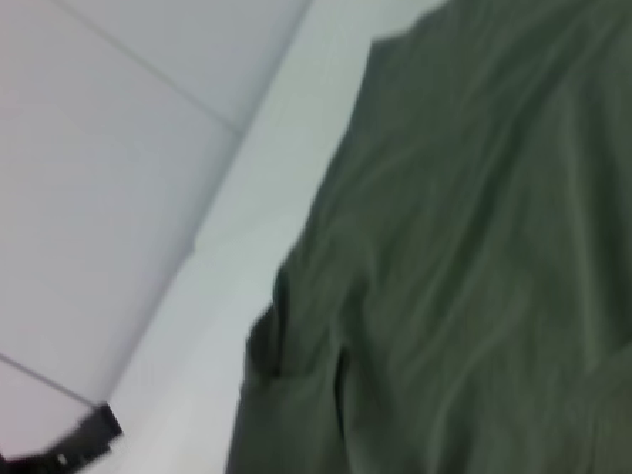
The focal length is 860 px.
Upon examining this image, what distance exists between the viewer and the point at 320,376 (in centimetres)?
52.6

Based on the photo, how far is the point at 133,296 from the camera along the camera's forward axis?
1026 mm

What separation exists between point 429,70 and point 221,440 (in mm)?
329

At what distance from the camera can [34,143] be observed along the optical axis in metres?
1.00

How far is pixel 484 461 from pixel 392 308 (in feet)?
0.52

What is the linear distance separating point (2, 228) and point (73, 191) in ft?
0.29

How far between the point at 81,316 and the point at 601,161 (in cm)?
70.7

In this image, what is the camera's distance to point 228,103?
1143 millimetres

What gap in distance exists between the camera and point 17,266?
96.8cm

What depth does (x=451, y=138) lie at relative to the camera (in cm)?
58.8

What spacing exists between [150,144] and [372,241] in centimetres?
54.9

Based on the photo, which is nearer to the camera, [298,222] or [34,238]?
[298,222]

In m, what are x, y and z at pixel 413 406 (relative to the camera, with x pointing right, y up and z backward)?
(0.050, -0.087, -0.444)

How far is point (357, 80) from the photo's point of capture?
0.85 m

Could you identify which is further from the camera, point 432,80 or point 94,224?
point 94,224

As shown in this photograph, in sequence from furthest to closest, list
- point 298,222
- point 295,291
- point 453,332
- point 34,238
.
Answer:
1. point 34,238
2. point 298,222
3. point 295,291
4. point 453,332

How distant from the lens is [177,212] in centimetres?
107.6

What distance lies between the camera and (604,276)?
0.38 meters

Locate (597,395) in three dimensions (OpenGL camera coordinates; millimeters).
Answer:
(110, -62, -336)

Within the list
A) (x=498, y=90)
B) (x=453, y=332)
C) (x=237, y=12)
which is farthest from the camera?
(x=237, y=12)

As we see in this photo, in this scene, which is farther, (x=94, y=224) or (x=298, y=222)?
(x=94, y=224)

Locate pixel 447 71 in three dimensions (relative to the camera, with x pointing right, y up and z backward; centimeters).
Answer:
(10.2, 12.9, -66.2)

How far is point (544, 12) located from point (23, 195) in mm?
639
